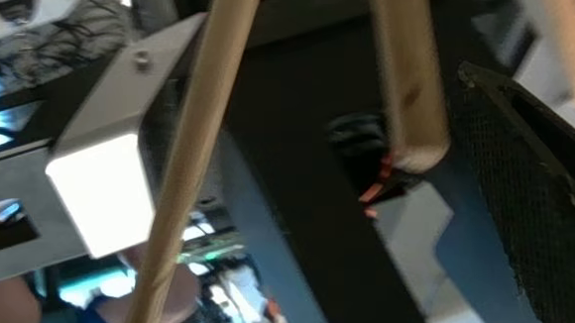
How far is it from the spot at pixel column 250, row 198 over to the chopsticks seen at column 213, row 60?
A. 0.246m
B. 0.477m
A
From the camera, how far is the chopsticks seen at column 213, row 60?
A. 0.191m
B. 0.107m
B
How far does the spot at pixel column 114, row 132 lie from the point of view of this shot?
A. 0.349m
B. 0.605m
A
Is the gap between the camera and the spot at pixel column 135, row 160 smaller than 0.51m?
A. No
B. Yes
B
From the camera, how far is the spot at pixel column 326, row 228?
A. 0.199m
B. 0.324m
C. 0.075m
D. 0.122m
B
